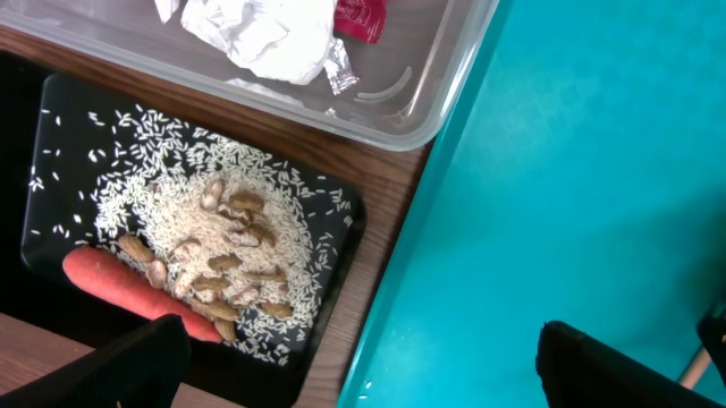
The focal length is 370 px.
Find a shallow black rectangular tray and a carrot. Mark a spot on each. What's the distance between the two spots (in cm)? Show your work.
Shallow black rectangular tray: pixel (41, 299), depth ≈ 29.9 cm
Carrot: pixel (96, 272), depth ≈ 27.8 cm
Difference across the image ≈ 6.6 cm
Depth difference = 29.9 − 27.8 = 2.1 cm
Distance = √(difference across the image² + depth difference²) = √(6.6² + 2.1²) = 6.9 cm
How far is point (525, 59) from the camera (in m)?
0.24
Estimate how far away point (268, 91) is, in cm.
24.9
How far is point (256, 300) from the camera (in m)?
0.29
